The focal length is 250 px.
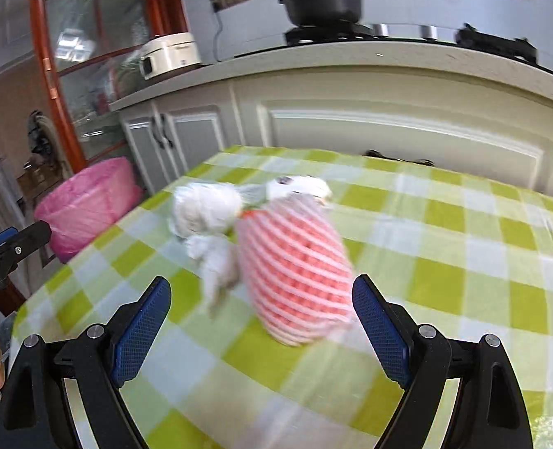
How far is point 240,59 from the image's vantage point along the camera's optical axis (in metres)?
0.43

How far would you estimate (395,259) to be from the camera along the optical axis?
23.0 centimetres

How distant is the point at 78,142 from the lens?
2.914ft

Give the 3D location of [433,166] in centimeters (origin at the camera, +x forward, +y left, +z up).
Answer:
(37.5, -27.6, 9.7)

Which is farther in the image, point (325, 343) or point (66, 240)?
point (66, 240)

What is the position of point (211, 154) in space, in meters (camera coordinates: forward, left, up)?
(0.711, 0.191, 0.205)

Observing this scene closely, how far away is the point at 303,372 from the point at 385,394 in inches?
2.46

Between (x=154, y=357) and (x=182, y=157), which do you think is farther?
(x=182, y=157)

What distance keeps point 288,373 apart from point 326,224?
4.45 inches

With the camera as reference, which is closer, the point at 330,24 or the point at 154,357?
the point at 154,357

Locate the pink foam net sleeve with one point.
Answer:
(293, 270)

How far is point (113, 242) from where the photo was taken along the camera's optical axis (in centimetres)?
33.4

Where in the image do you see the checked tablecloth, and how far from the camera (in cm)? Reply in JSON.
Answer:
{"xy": [445, 270], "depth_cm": 20.3}

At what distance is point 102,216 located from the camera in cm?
36.1

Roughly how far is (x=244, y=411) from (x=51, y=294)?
33.3 centimetres

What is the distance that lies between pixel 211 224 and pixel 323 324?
0.17 m

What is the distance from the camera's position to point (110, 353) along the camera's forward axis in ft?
0.20

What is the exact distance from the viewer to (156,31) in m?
1.00

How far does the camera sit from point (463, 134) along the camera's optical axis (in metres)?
0.31
